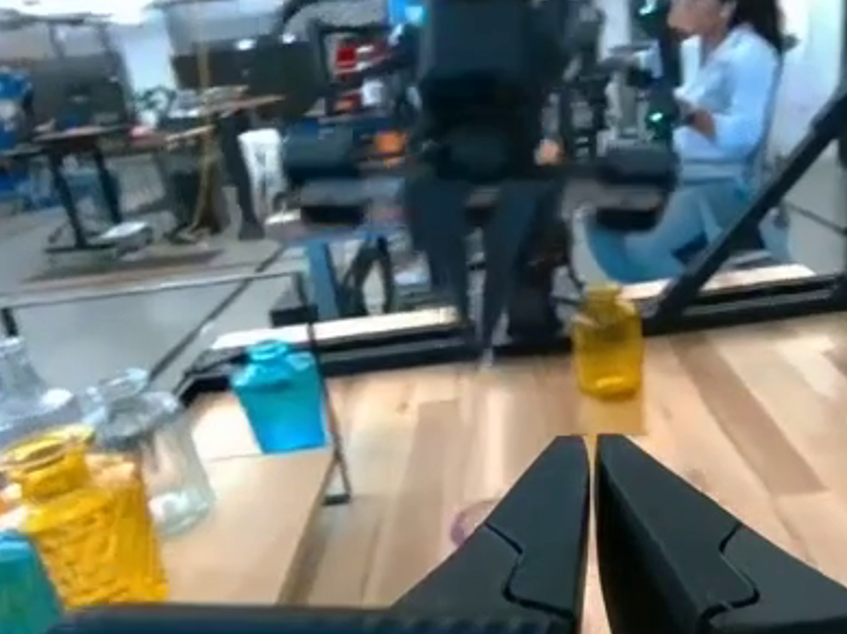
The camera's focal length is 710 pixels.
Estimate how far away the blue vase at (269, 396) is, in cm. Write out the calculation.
True span ≈ 6.3 cm
Edge pixels: (240, 401), (320, 390)
Span in pixels = √((320 − 240)² + (401 − 390)²) = 81 px
Depth = focal length × true span ÷ span in pixels = 710 × 6.3 ÷ 81 = 55.2 cm
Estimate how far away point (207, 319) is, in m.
3.656
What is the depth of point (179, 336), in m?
3.454
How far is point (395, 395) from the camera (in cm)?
69.7
